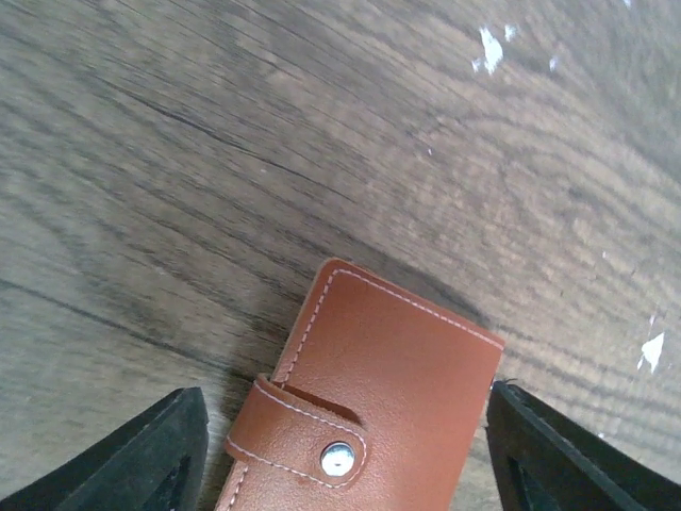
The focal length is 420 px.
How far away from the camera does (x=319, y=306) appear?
4.68 inches

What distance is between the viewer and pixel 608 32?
0.609 ft

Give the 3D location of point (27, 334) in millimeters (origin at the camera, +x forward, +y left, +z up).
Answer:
(106, 82, -19)

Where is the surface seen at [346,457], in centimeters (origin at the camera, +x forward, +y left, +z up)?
(11.8, 0.0, -5.6)

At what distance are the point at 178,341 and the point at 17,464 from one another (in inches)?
1.90

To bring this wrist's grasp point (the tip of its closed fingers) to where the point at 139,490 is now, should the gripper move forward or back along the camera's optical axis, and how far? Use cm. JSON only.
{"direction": "back", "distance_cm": 2.9}

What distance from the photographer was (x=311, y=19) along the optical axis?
0.436 feet

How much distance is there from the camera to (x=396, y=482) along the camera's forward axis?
0.425ft

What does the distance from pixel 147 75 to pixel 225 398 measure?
96 mm

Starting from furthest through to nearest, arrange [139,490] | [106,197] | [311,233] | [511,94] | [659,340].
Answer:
[659,340], [511,94], [311,233], [106,197], [139,490]

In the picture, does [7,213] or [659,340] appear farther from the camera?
[659,340]

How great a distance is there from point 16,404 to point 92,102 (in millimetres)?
81

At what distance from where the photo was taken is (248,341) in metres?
0.128

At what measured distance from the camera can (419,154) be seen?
15.0 cm

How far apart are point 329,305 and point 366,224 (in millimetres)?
36

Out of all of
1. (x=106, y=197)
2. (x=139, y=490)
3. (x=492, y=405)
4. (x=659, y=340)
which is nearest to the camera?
(x=139, y=490)

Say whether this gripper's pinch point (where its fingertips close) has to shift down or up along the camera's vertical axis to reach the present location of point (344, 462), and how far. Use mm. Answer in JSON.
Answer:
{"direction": "down", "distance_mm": 23}

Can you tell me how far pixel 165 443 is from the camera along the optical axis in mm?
74

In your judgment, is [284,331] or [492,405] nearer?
[492,405]

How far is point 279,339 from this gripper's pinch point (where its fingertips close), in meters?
0.043

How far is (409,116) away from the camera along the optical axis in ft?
0.484

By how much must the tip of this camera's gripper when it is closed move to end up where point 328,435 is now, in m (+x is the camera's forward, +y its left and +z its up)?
(0.022, 0.005, -0.015)

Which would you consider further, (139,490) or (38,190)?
(38,190)

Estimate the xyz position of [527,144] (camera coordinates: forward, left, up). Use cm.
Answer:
(16.9, -7.4, 4.7)

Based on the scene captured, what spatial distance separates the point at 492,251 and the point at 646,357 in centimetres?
11.0

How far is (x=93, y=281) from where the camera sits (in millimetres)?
111

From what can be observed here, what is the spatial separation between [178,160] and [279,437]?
0.083 m
